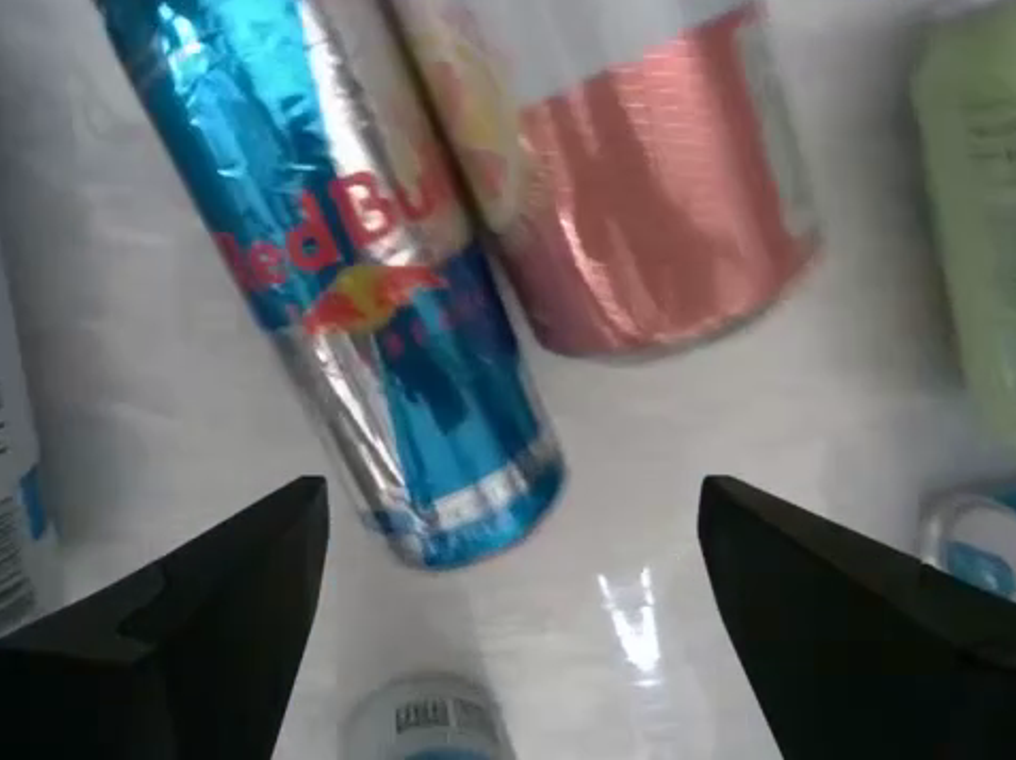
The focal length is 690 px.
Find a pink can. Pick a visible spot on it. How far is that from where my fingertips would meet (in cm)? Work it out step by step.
Where the fingertips would meet: at (509, 505), depth: about 11.0 cm
Pink can: at (612, 103), depth: about 12.0 cm
Forward = object depth - fingertip depth = 12.0 - 11.0 = 1.0 cm
Right of the fingertips: about 1.9 cm
Down from the fingertips: about -6.8 cm
Total distance = sqrt(forward^2 + right^2 + down^2) = sqrt(1.0^2 + 1.9^2 + (-6.8)^2) = 7.1 cm
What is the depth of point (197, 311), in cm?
18.2
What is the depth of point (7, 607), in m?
0.151
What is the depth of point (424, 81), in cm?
13.0
